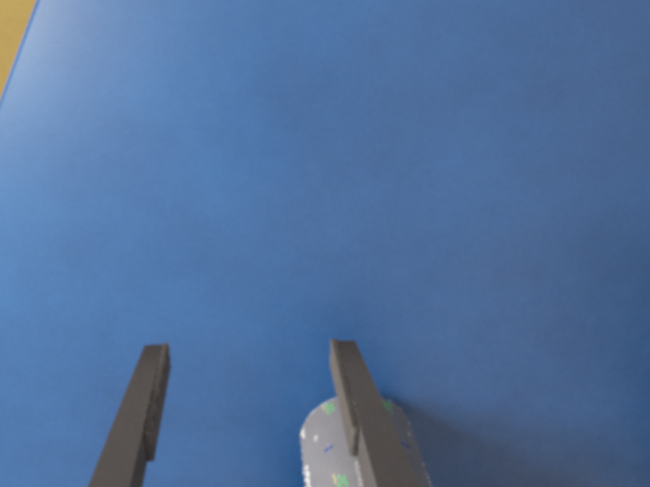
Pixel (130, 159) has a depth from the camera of 26 cm.
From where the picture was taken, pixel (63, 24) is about 23 cm away.
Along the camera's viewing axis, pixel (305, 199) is 28 cm out.
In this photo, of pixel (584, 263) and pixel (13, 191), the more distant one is pixel (584, 263).
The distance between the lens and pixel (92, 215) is 27 cm.
